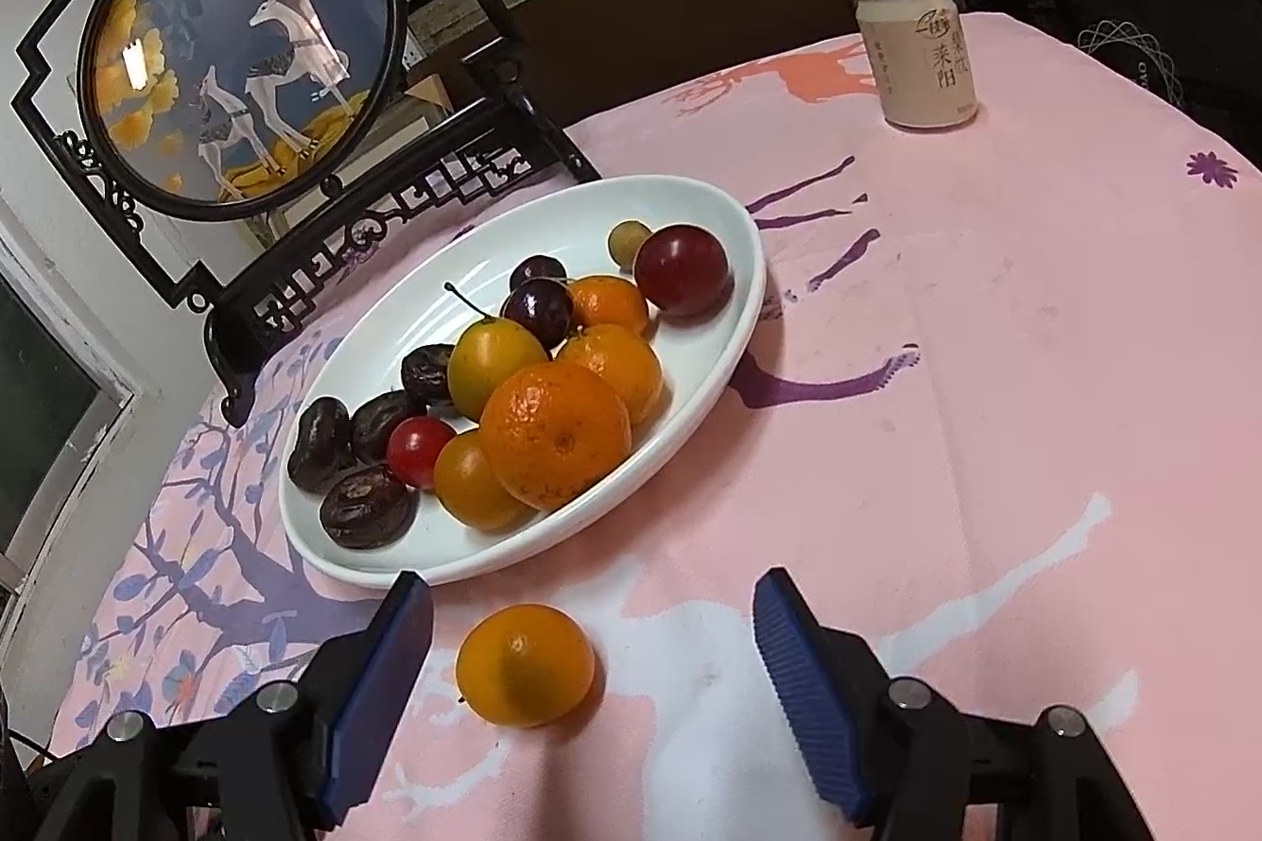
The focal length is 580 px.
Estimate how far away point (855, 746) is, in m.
0.067
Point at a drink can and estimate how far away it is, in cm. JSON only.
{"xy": [907, 16], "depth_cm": 22.4}
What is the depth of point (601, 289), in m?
0.235
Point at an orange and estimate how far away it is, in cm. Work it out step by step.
Position in the image: (555, 430)
Edge pixels: (493, 471), (610, 388)
Size in pixels = √((610 − 493)² + (471 − 388)²) = 143 px
Physical size ≈ 4.3 cm
Distance from the camera = focal length × physical size / size in pixels = 580 × 4.3 / 143 = 17.4 cm
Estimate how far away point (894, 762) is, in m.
0.064
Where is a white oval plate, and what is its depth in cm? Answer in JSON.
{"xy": [565, 225], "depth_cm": 33.1}
